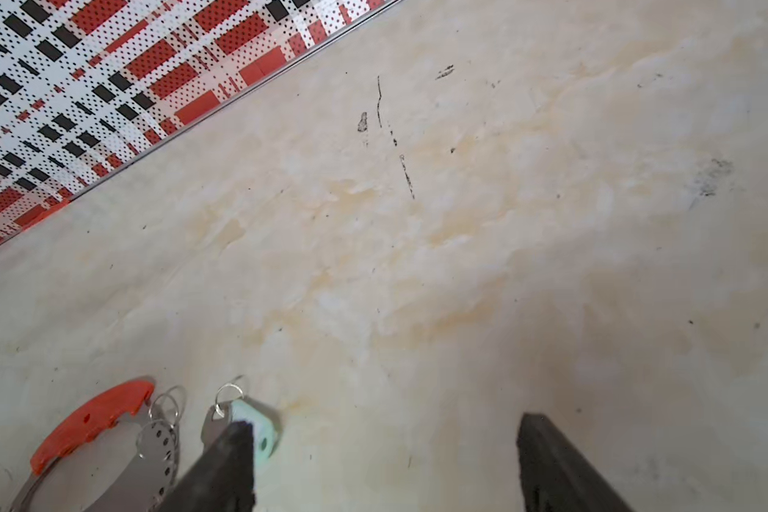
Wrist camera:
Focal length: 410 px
Where is the orange handle left-right relative to the gripper fingers, and how far (mm)? A rough figure will do.
Maybe 186 mm to the left.
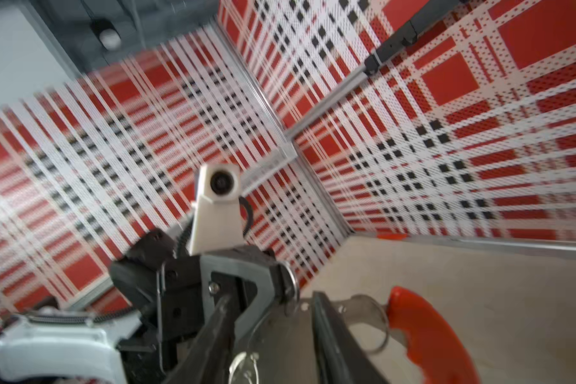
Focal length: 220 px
Where is the orange handle left-right relative to the gripper fingers, and how far (mm)? A rough figure will do.
Maybe 90 mm to the right.
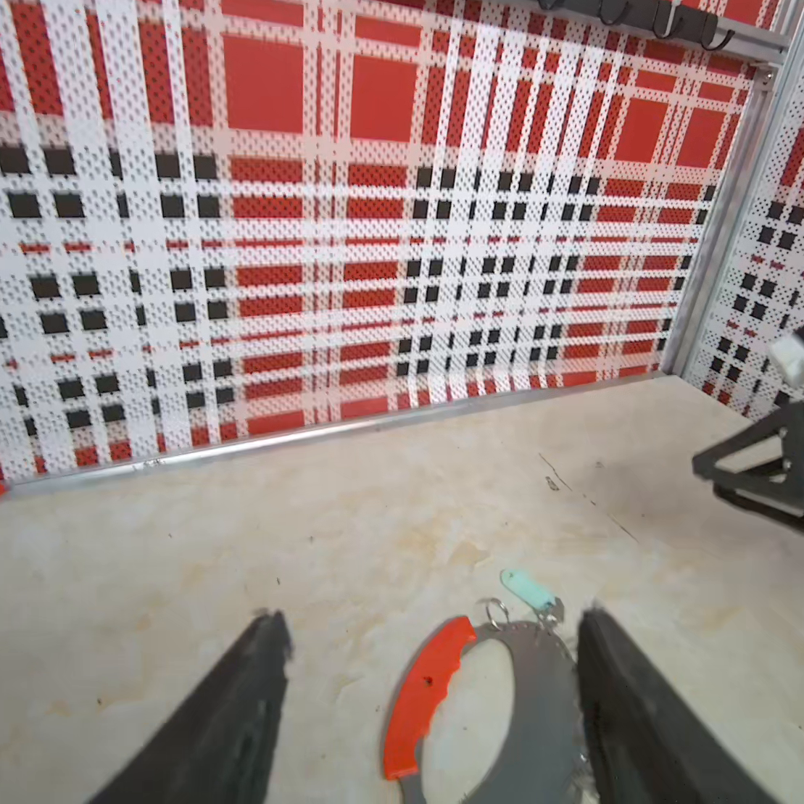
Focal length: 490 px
Where is the orange grip @ x=433, y=669 left-right relative to the gripper fingers, and how far (mm)? A rough figure will do.
Maybe 4 mm to the right.
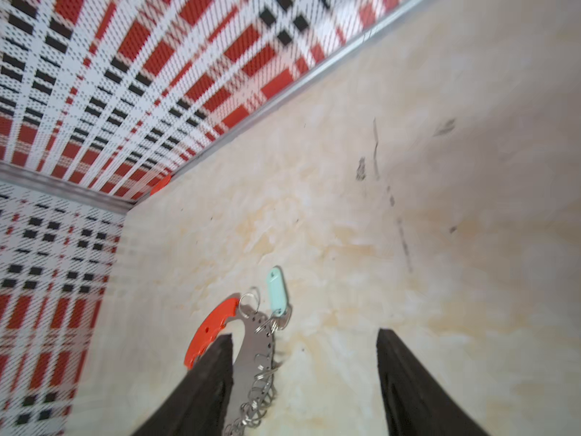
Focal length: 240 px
Where is the orange handle @ x=211, y=326 left-right relative to the gripper fingers, and how far (mm)? A rough figure will do.
Maybe 117 mm to the left.
